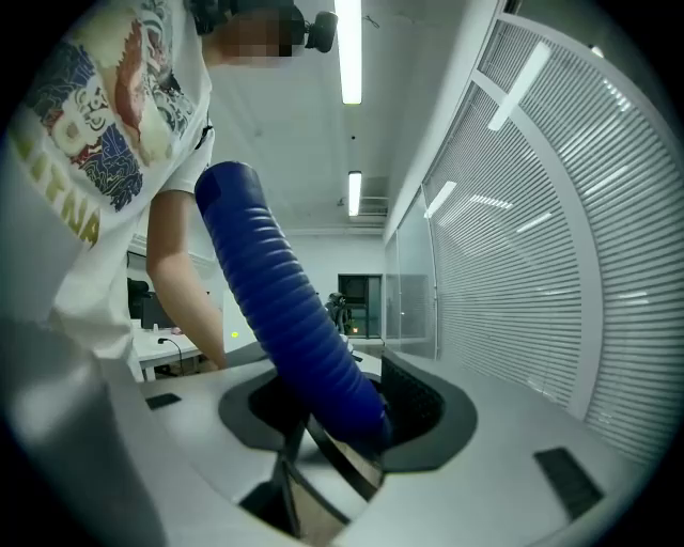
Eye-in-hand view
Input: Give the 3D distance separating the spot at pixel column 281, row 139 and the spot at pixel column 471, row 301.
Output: 357 cm.
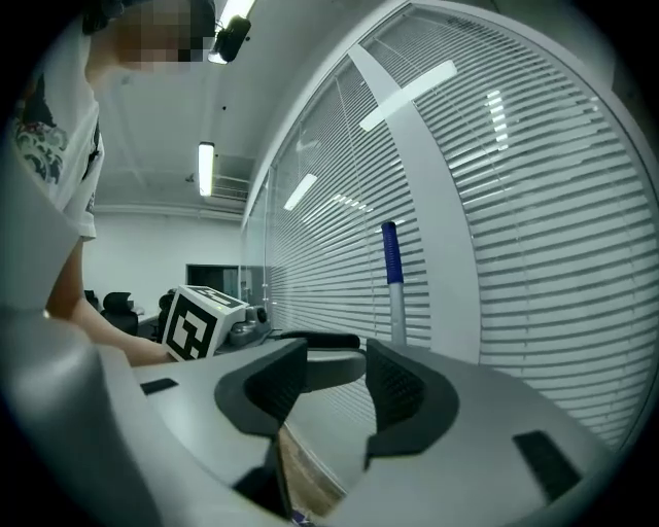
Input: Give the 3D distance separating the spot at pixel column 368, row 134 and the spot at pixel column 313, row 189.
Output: 35 cm.
